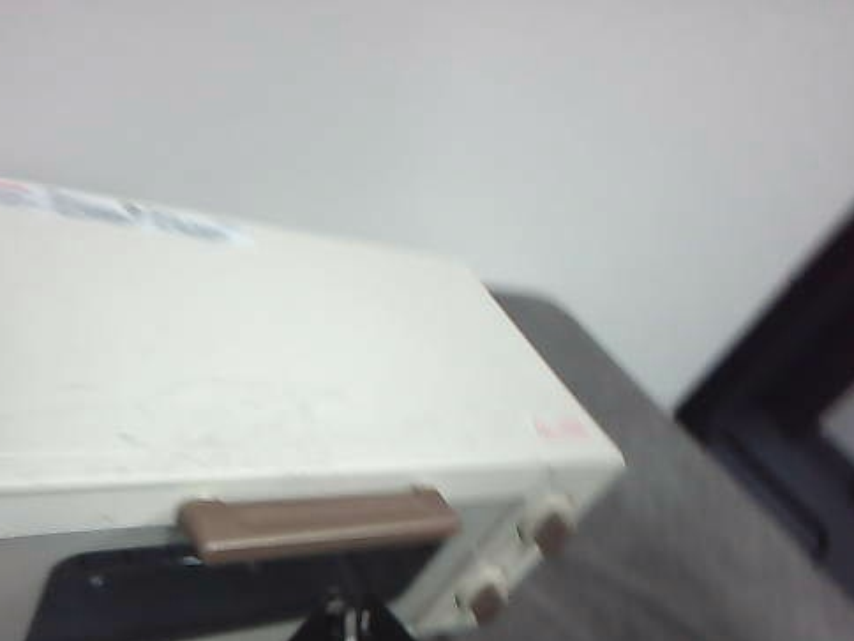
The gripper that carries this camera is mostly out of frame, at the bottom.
How far is the oven seen at [216, 369] from the end of the gripper fingers? Report lengths in meters. Reply in plain English.
Answer:
The distance separating the oven seen at [216, 369] from the fingertips is 0.257 m.
